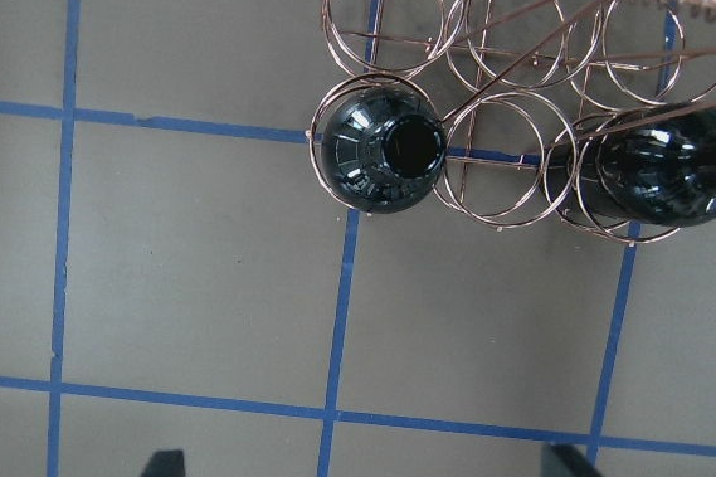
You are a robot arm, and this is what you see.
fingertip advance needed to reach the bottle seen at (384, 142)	3.2in
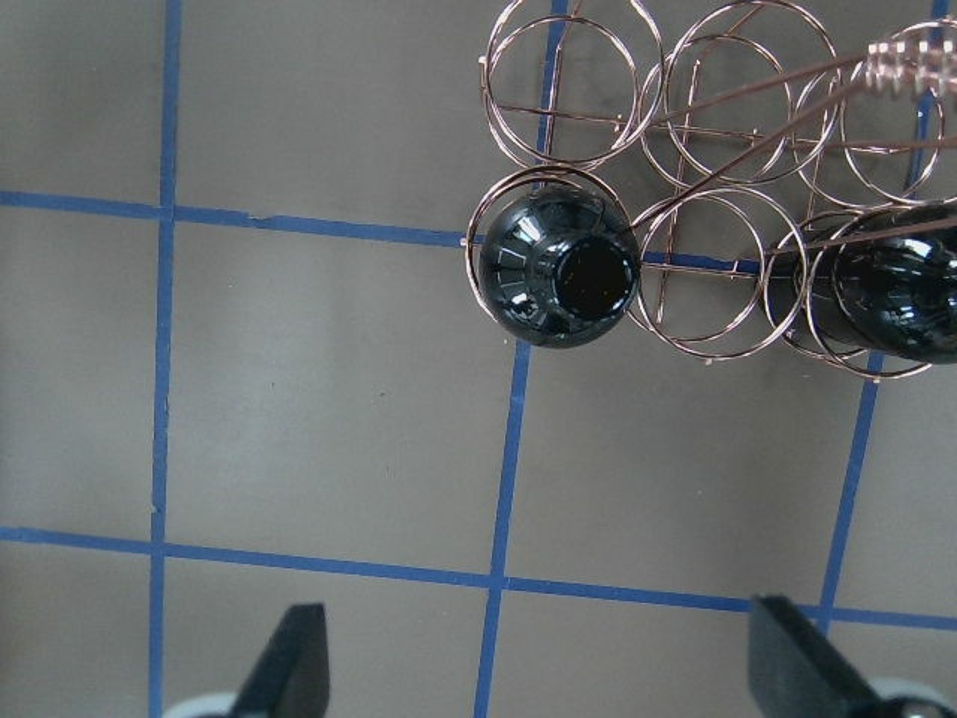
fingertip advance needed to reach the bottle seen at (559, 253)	2.2in
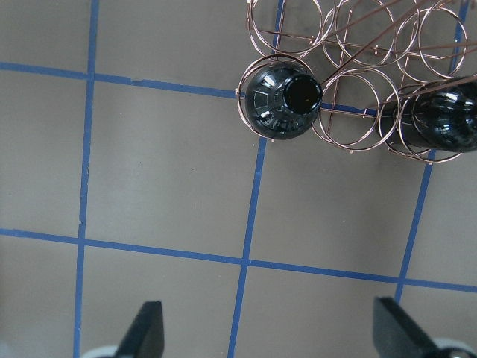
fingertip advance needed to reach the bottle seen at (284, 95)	2.9in
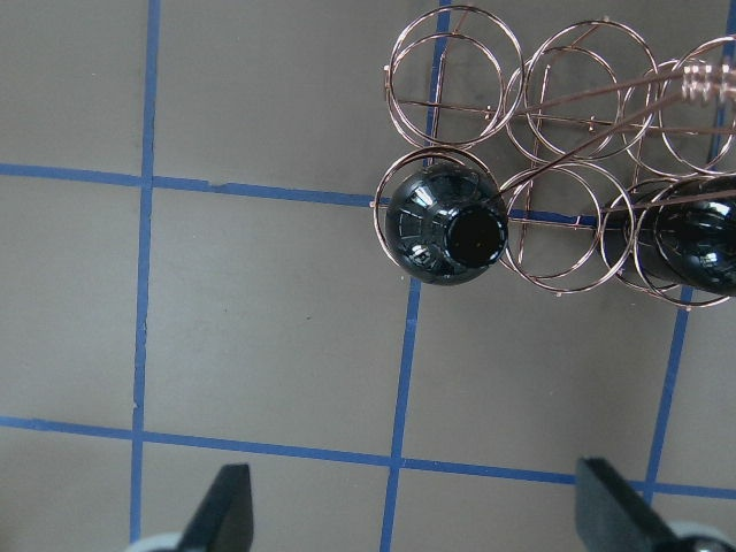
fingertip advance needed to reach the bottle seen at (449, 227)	2.3in
